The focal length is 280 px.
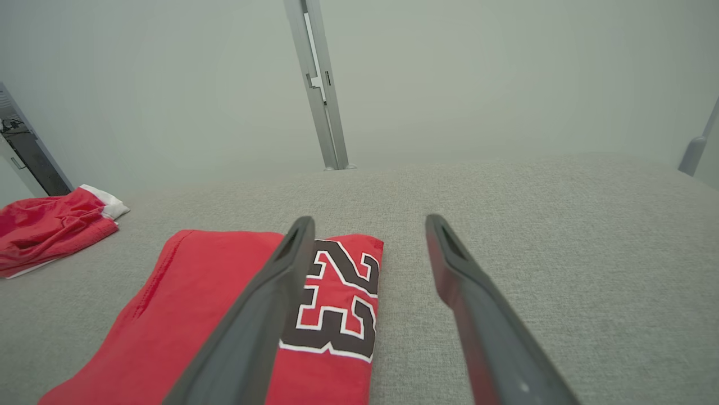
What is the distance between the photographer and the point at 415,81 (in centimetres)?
68.9

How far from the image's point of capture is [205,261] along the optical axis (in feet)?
0.793

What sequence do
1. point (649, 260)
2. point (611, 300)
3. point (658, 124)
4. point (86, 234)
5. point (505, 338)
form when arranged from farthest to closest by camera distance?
point (658, 124)
point (86, 234)
point (649, 260)
point (611, 300)
point (505, 338)

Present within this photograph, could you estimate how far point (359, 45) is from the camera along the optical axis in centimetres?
66.5

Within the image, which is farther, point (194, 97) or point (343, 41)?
point (194, 97)

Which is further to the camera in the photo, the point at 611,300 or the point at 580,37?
the point at 580,37

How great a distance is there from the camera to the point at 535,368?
55mm

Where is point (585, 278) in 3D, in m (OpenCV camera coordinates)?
(0.182, 0.063, 0.221)

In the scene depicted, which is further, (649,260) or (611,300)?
(649,260)

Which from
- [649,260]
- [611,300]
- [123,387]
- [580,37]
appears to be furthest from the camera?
[580,37]

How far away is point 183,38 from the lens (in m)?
0.699

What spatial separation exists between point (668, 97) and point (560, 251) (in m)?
0.750

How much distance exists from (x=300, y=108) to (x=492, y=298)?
76.8 centimetres

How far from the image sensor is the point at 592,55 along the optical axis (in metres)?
0.618

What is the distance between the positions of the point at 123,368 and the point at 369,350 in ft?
0.532

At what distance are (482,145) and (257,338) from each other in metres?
0.796

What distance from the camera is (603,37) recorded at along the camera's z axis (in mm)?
597

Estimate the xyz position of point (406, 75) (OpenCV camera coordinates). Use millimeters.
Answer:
(116, -309, 684)

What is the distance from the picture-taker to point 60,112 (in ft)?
2.728

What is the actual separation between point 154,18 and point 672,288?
1.045 metres

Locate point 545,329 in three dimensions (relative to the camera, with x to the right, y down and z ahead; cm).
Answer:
(13.0, 9.0, 19.2)

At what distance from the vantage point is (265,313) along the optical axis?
6.9cm

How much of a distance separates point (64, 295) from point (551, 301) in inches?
19.68
